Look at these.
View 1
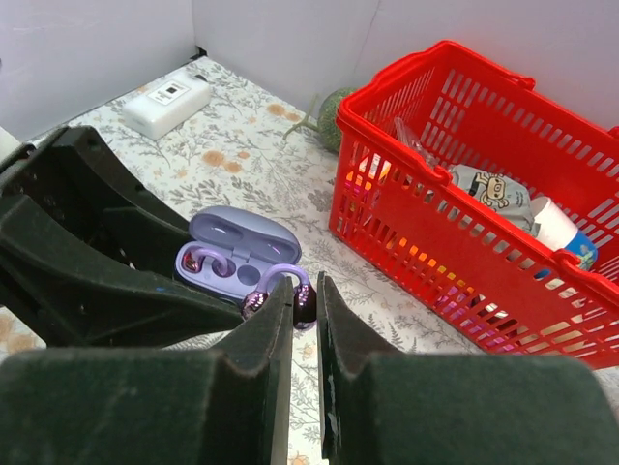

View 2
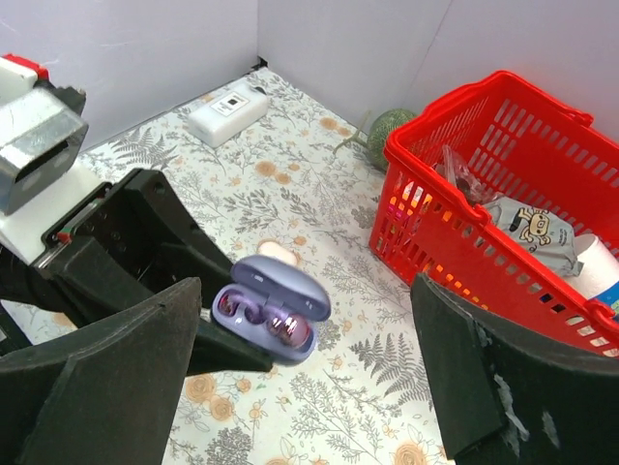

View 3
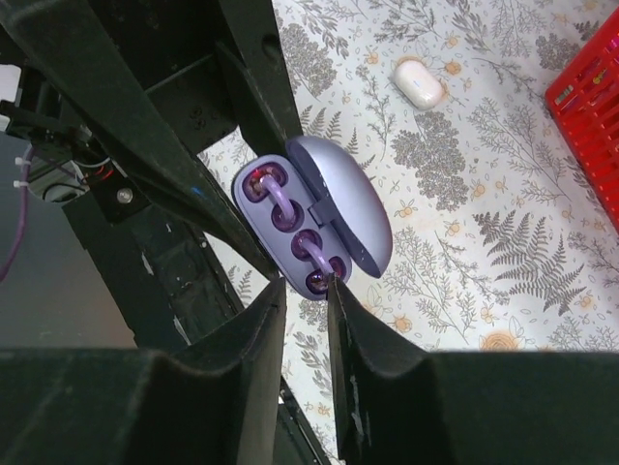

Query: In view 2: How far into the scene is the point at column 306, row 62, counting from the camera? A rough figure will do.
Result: 0.86 metres.
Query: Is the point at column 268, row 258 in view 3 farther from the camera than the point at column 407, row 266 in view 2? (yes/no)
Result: No.
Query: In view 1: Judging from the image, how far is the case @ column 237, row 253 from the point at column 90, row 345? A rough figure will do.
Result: 0.09 metres.
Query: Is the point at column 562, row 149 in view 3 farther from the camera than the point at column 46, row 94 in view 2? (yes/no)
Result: Yes.
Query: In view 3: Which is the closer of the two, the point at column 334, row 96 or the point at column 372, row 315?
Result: The point at column 372, row 315.
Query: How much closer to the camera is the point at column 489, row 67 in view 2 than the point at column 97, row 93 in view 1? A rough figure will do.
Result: 0.13 metres.
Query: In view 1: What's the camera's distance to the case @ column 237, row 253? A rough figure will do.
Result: 0.21 metres.
